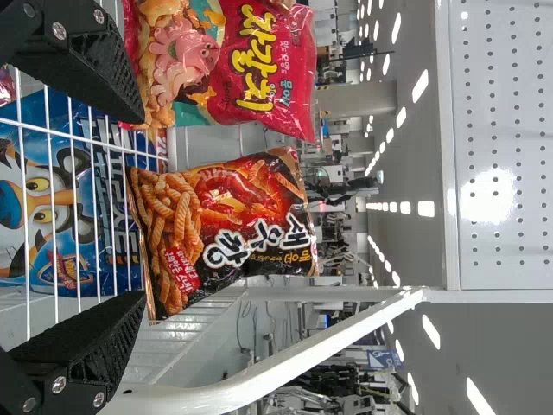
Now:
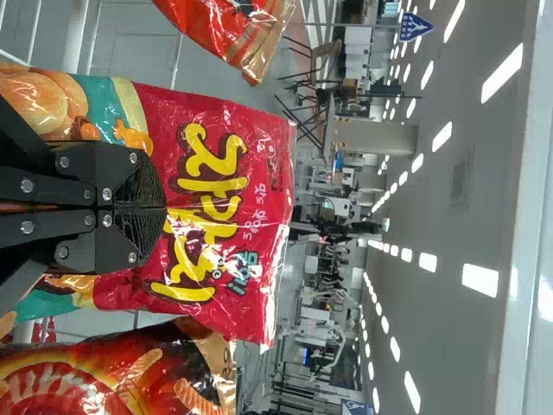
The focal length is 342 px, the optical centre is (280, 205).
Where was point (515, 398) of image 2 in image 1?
[450, 145]
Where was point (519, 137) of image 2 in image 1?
[433, 13]
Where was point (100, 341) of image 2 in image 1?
[231, 161]
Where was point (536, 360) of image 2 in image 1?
[457, 124]
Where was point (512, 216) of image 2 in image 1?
[435, 55]
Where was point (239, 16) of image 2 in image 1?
out of view
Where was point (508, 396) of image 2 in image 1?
[446, 145]
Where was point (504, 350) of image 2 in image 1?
[441, 123]
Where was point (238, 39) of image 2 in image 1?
out of view
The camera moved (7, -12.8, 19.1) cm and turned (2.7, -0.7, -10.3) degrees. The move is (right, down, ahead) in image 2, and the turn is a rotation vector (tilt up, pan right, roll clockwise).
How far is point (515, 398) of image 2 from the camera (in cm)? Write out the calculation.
Same point in image 1: (450, 145)
Lens distortion: small
Corrected for the turn = (450, 145) rotated by (-2.7, 0.7, 10.3) degrees = (461, 193)
Disparity in y = 193 - 398 = -205 px
Pixels from centre = 193 - 205 = -12 px
Depth = (focal length * move down - pixels from centre * move ahead) / disparity = (342 * (-12.8) - (-12) * 19.1) / (-205) = (-4377.6 - (-229.2)) / (-205) = -4148.4 / (-205) = 20.2 cm
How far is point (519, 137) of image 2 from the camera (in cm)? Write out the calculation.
Same point in image 1: (433, 13)
Lens distortion: small
Corrected for the turn = (433, 13) rotated by (-2.7, 0.7, 10.3) degrees = (464, 62)
Disparity in y = 62 - 137 = -75 px
Pixels from centre = 62 - 205 = -143 px
Depth = (focal length * move down - pixels from centre * move ahead) / disparity = (342 * (-12.8) - (-143) * 19.1) / (-75) = (-4377.6 - (-2731.3)) / (-75) = -1646.3 / (-75) = 22.0 cm
